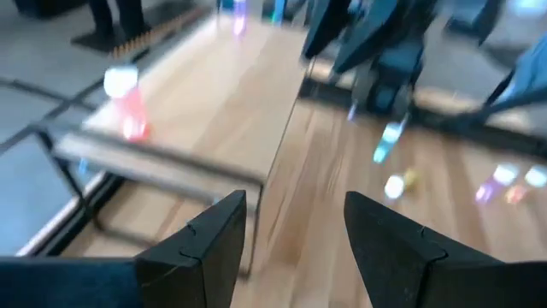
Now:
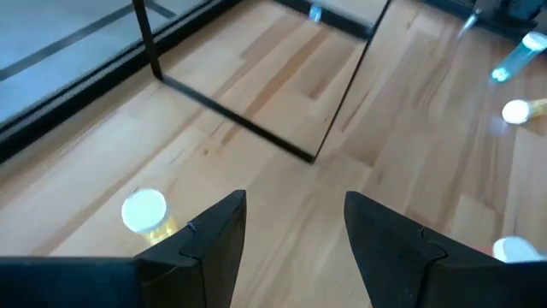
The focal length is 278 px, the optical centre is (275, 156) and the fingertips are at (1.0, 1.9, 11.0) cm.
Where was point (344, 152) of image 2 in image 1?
[273, 261]
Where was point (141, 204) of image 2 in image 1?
out of view
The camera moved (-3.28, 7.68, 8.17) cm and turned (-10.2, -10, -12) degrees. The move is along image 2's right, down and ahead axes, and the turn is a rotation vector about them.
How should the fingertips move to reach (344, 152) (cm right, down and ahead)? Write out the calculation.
Same point in image 1: (273, 261)
Lens distortion: small
Corrected for the turn = (273, 261) rotated by (10.2, 10, 12) degrees = (305, 211)
Shift in y = 211 - 152 = 59 px
Pixels from centre = 211 - 156 = 55 px
Depth = (focal length · move down - pixels from centre · move ahead) / shift = (278 · 7.68 - 55 · 8.17) / 59 = (2135.04 - 449.35) / 59 = 1685.69 / 59 = 28.6 cm
Right of the camera = (x - centre x) · depth / focal length = (344 - 275) · 28.6 / 278 = 7.1 cm
Down from the camera = (y - centre y) · depth / focal length = (152 - 156) · 28.6 / 278 = -0.4 cm
Offset = (right, down, depth) - fingertips = (7.1, -0.4, 28.6) - (1.0, 1.9, 11.0) = (6.1, -2.3, 17.6) cm
Would the fingertips close on that exact spot? no
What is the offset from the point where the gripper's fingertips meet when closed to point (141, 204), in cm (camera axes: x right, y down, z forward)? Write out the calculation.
Same point in image 1: out of view, so can't triangulate
Depth ≈ 17.0 cm
Right of the camera = (x - centre x) · depth / focal length = (141 - 275) · 17.0 / 278 = -8.2 cm
Down from the camera = (y - centre y) · depth / focal length = (204 - 156) · 17.0 / 278 = 2.9 cm
Offset = (right, down, depth) - fingertips = (-8.2, 2.9, 17.0) - (1.0, 1.9, 11.0) = (-9.2, 1.0, 6.0) cm
Would the fingertips close on that exact spot? no
